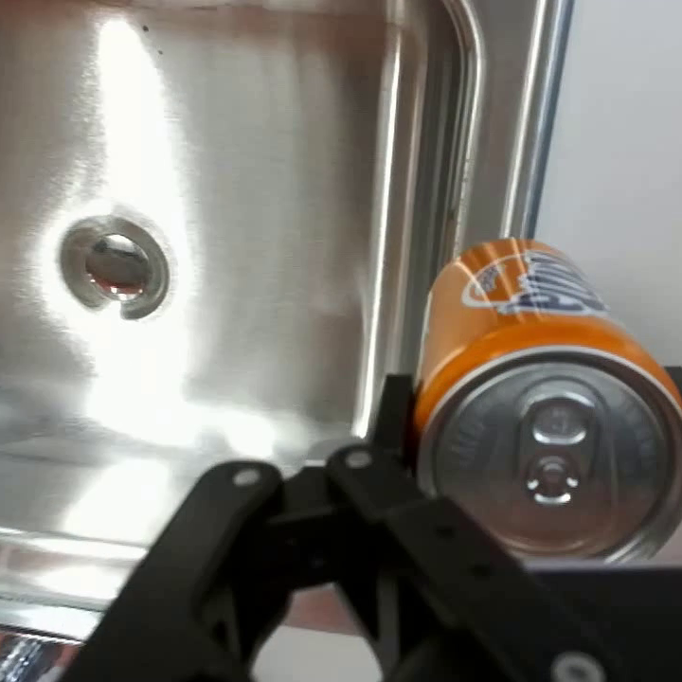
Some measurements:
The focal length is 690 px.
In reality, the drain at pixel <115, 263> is 6.9 centimeters wide.
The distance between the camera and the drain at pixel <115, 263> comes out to 43.9 centimeters.
